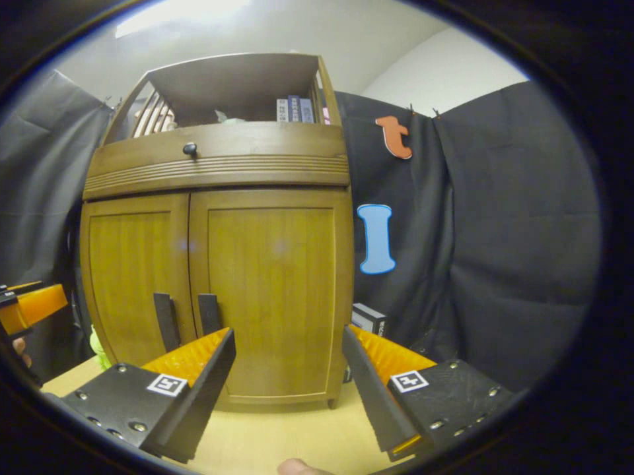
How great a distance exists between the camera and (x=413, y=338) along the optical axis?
75.1 cm

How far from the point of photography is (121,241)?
0.219 metres

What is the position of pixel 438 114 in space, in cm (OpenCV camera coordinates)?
(64.7, -70.1, 76.7)

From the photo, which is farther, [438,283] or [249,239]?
[438,283]

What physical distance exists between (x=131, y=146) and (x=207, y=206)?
19.0cm

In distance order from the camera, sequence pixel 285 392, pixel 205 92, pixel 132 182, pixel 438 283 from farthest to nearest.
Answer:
pixel 438 283 > pixel 205 92 > pixel 285 392 > pixel 132 182

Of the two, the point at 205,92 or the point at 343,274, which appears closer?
the point at 343,274

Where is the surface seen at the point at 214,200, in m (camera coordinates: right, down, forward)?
(-0.135, -0.057, 0.254)

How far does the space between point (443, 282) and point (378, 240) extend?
0.401 meters

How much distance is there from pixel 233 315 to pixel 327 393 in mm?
260

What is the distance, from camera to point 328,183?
0.274 m

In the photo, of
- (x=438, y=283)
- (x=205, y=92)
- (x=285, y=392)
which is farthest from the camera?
(x=438, y=283)

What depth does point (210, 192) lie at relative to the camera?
252 mm

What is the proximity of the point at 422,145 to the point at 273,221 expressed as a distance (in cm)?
83.0

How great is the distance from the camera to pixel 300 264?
285mm

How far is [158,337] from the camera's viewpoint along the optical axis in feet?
0.746

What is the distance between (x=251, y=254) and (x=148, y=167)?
0.214 m

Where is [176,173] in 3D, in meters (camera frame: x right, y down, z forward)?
(-0.185, -0.100, 0.225)

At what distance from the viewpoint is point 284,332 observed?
0.281 metres

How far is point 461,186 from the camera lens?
0.723 metres

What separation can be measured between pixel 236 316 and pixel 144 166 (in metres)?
0.288

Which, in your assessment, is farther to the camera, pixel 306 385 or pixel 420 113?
pixel 420 113

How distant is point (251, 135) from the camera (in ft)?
0.824
